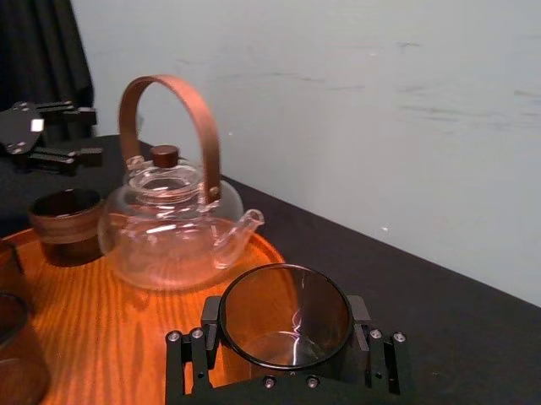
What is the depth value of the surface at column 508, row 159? 30.6 centimetres
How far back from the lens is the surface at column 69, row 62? 87.7 centimetres
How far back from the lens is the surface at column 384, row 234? 42.2 centimetres
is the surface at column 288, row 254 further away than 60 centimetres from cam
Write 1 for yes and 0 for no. 0
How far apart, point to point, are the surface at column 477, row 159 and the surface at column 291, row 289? 24.8 centimetres
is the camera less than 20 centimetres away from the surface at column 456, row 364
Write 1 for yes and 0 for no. 0
